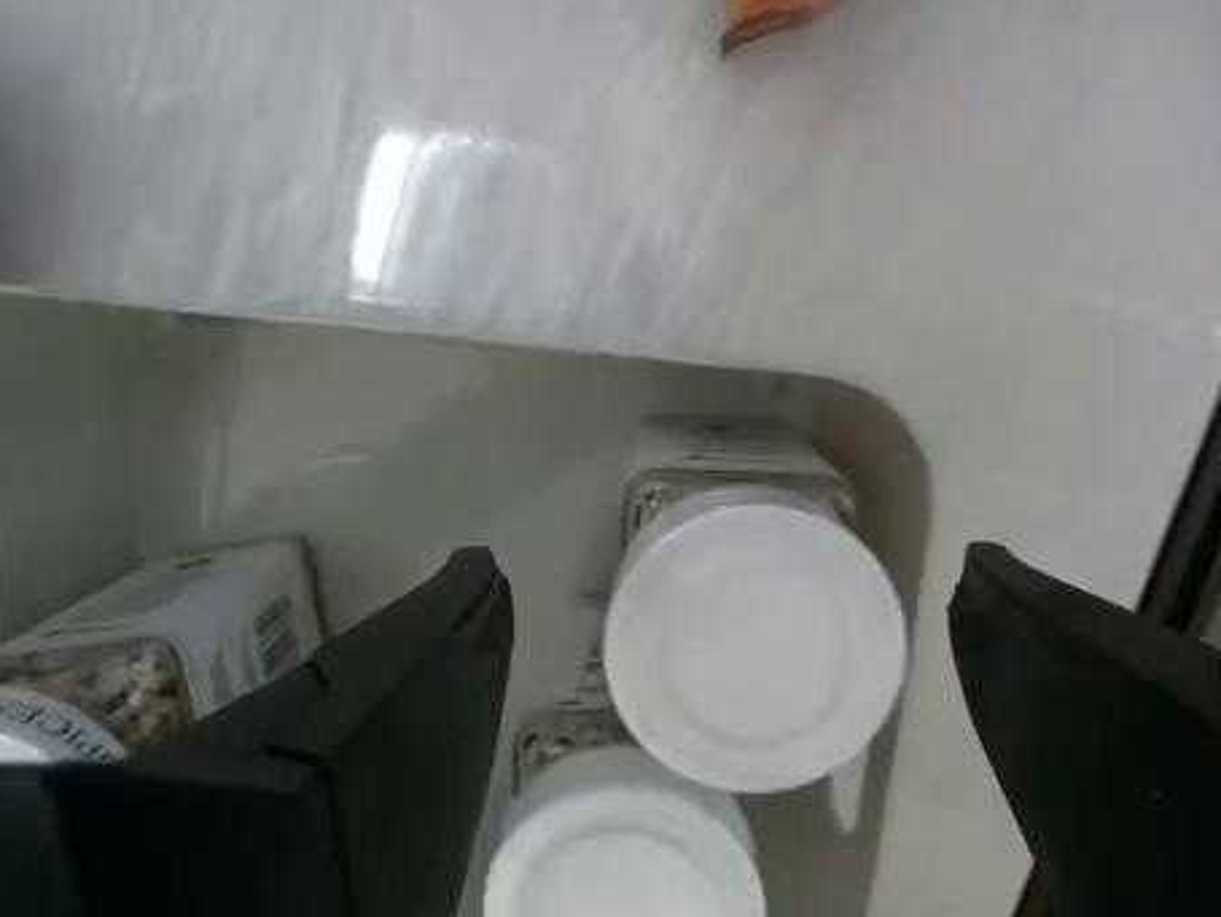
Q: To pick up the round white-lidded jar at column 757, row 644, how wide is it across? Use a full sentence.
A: Side to side, the width of the round white-lidded jar at column 757, row 644 is about 5 cm.
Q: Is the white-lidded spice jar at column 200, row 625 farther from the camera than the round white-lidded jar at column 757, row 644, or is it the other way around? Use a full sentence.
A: Of the white-lidded spice jar at column 200, row 625 and the round white-lidded jar at column 757, row 644, the camera is farther from the white-lidded spice jar.
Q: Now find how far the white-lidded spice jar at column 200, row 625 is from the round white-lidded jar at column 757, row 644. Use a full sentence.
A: The white-lidded spice jar at column 200, row 625 lies at a distance from the round white-lidded jar at column 757, row 644 of about 12 cm.
